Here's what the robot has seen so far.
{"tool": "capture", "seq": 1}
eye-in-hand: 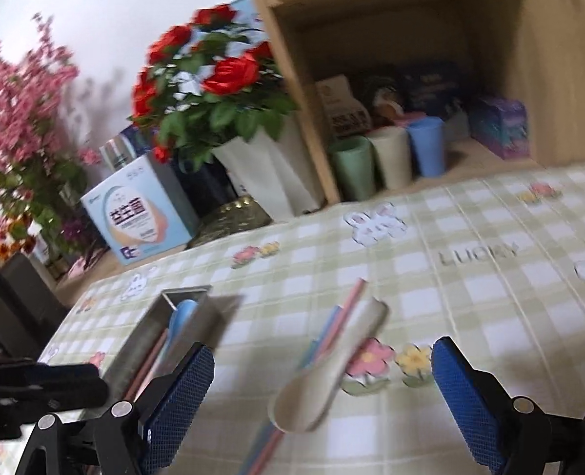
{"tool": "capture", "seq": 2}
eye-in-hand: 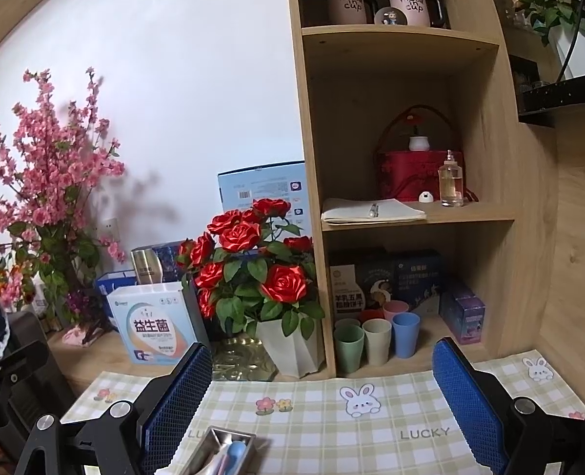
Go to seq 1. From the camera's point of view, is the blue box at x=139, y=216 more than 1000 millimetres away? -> no
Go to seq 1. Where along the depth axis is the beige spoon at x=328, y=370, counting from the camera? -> The range from the camera to the beige spoon at x=328, y=370 is 223 millimetres.
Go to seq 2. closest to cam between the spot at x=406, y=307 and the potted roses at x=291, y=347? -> Of the two, the spot at x=406, y=307 and the potted roses at x=291, y=347, the one nearest the camera is the potted roses at x=291, y=347.
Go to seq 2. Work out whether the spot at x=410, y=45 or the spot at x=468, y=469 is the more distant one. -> Of the pair the spot at x=410, y=45 and the spot at x=468, y=469, the one farther out is the spot at x=410, y=45.
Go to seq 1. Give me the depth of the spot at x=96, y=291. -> The estimated depth of the spot at x=96, y=291 from the camera is 618 millimetres.
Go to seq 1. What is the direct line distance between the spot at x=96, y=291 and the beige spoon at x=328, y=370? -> The distance of the spot at x=96, y=291 from the beige spoon at x=328, y=370 is about 647 millimetres.
